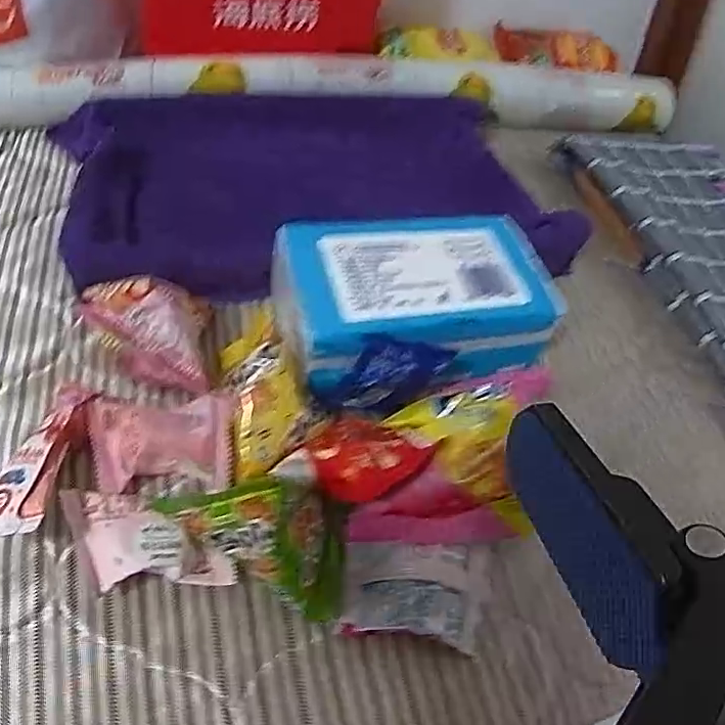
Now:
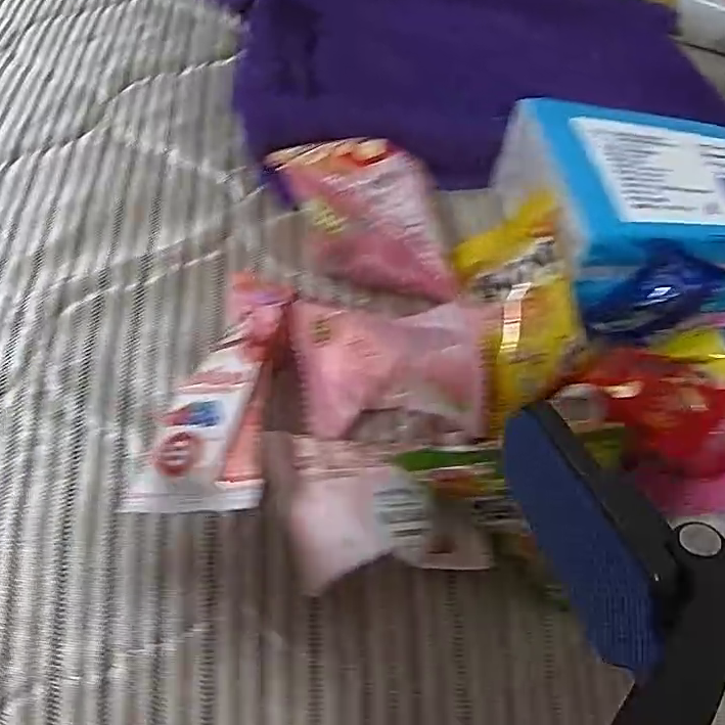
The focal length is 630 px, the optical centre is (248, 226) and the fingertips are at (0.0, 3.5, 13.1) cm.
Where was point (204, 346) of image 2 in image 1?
[36, 433]
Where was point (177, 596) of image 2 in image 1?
[17, 600]
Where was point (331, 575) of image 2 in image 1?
[109, 584]
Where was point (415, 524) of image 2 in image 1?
[169, 550]
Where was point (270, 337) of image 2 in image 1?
[65, 426]
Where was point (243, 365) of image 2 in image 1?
[45, 445]
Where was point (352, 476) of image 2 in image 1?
[123, 518]
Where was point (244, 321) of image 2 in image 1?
[50, 415]
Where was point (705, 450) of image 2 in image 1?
[413, 496]
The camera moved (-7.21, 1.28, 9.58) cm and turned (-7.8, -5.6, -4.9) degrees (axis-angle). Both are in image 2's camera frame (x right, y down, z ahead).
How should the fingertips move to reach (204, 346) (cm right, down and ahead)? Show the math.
Same point in image 1: (36, 433)
Lens distortion: too large to triangulate
Estimated depth ~ 23.8 cm
Right of the camera = (x - centre x) * depth / focal length = (204 - 248) * 23.8 / 630 = -1.7 cm
Down from the camera = (y - centre y) * depth / focal length = (346 - 226) * 23.8 / 630 = 4.5 cm
From the fingertips = (right, down, depth) - fingertips = (-1.7, 4.5, 23.8) - (0.0, 3.5, 13.1) = (-1.7, 1.0, 10.7) cm
Between the fingers? no
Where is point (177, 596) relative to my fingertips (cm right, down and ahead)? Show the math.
Same point in image 1: (17, 600)
Lens distortion: too large to triangulate
Estimated depth ~ 17.4 cm
Right of the camera ~ -2.2 cm
Down from the camera ~ 11.7 cm
From the fingertips = (right, down, depth) - fingertips = (-2.2, 11.7, 17.4) - (0.0, 3.5, 13.1) = (-2.2, 8.2, 4.3) cm
Between the fingers? no
